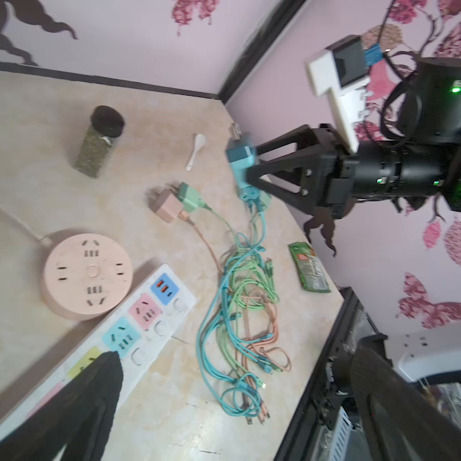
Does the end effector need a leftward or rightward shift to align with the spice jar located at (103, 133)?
left

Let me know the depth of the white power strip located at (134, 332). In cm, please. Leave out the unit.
32.5

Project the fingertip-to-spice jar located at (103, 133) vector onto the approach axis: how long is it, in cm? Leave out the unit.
30.6

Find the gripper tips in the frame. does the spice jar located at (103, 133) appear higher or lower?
higher

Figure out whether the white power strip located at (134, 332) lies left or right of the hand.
left

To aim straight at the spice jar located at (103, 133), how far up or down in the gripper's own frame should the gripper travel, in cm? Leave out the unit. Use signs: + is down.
-2.8

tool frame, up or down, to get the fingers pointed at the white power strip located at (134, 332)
down

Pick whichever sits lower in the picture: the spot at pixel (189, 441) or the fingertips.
the spot at pixel (189, 441)

